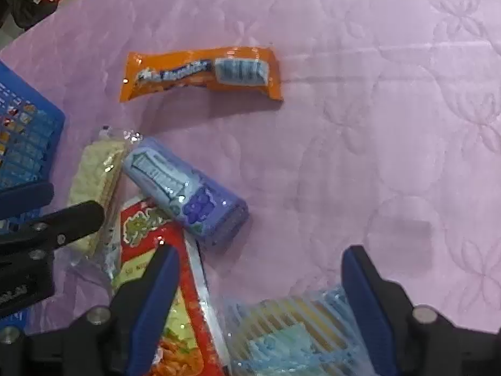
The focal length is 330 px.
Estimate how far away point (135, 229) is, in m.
0.180
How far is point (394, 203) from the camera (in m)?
0.136
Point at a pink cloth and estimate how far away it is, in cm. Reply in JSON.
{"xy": [484, 113], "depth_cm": 13.0}
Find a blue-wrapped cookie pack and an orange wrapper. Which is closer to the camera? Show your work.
Blue-wrapped cookie pack: pixel (209, 211), depth ≈ 15.0 cm
Orange wrapper: pixel (220, 67), depth ≈ 17.4 cm
Comparison: 15.0 < 17.4
Answer: blue-wrapped cookie pack
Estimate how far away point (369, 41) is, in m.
0.166
